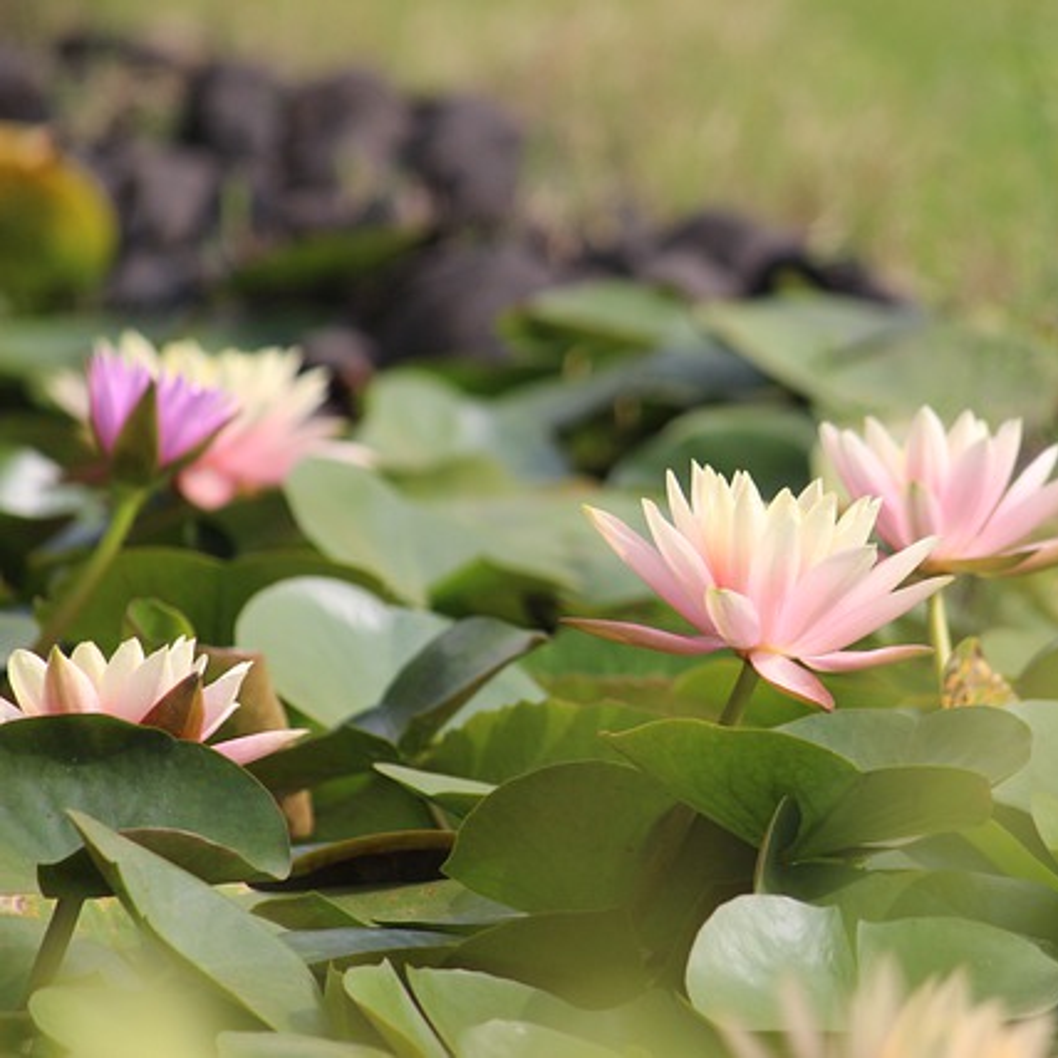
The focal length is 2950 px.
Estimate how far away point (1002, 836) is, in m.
1.001
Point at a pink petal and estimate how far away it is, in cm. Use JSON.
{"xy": [645, 635], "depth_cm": 95.1}
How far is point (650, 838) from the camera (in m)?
0.979
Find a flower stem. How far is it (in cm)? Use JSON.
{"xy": [92, 566], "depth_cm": 123.1}
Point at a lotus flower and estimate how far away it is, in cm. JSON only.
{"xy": [766, 581], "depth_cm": 94.1}
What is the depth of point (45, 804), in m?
0.937
